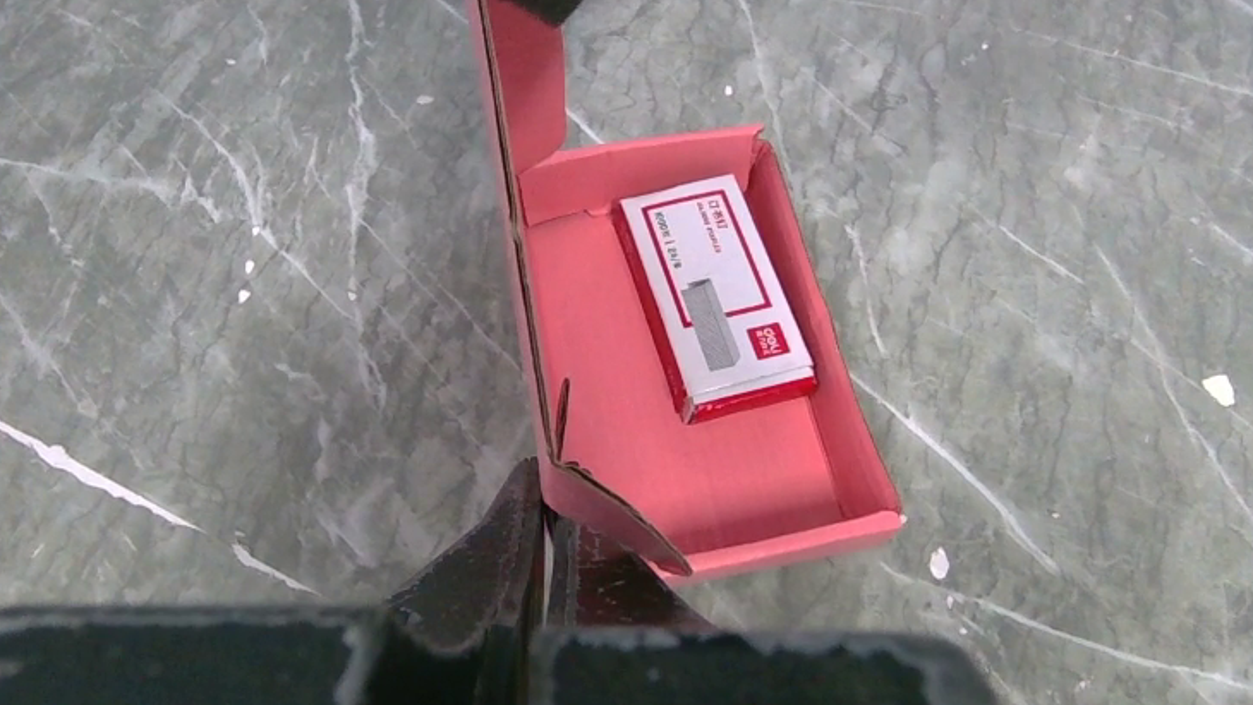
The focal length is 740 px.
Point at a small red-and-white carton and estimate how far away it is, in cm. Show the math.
Location: (721, 318)
Endpoints: (648, 317), (776, 277)
Apparent size = √((776 − 648)² + (317 − 277)²) = 134 px
Real size ≈ 3.9 cm
Depth = focal length × real size / apparent size = 740 × 3.9 / 134 = 21.5 cm
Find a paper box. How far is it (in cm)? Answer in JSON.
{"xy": [745, 491], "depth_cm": 21.0}
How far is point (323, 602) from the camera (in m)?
0.207
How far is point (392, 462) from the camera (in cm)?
22.0
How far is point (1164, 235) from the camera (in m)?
0.241
